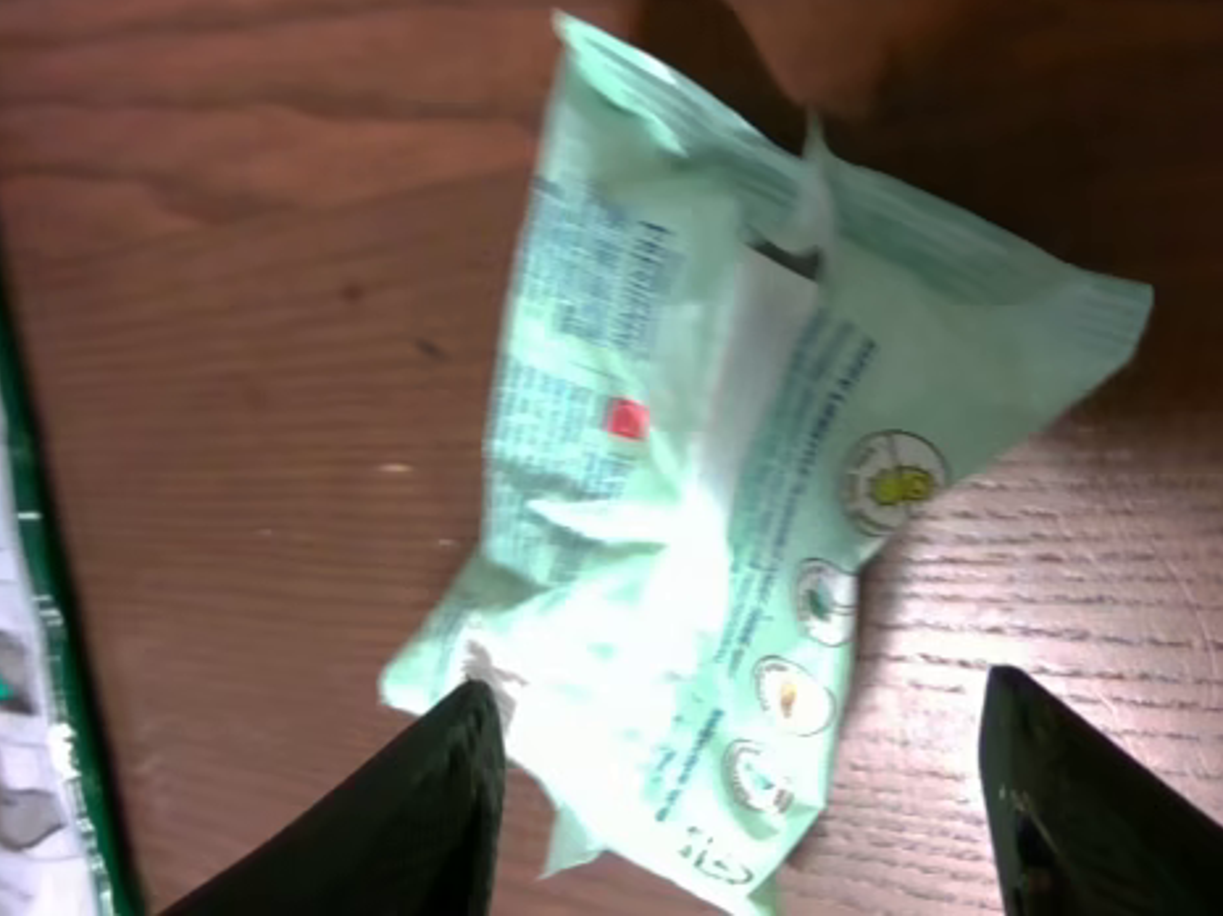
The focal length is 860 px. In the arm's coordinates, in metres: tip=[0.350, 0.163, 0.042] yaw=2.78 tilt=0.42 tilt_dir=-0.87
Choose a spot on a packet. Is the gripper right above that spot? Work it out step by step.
Packet: pixel (795, 338)
Going straight down, the gripper lands at: (789, 658)
Gap right in the image ≈ 0.000 m
Gap up in the image ≈ 0.044 m
Image right, in the arm's axes = (cos(yaw), sin(yaw)) = (cos(2.78), sin(2.78)) = (-0.935, 0.354)
Image up, in the arm's axes = (-sin(yaw), cos(yaw)) = (-0.354, -0.935)
Move = gap right * image right + gap up * image up = 0.000 * (-0.935, 0.354) + 0.044 * (-0.354, -0.935) = (-0.016, -0.041) m
Target = tip + move = (0.350, 0.163) + (-0.016, -0.041) = (0.334, 0.122) m
Distance to move = sqrt((-0.016)^2 + (-0.041)^2) = 0.044 m
Lined up (within 0.02 m)? 0.044 >= 0.02, so no
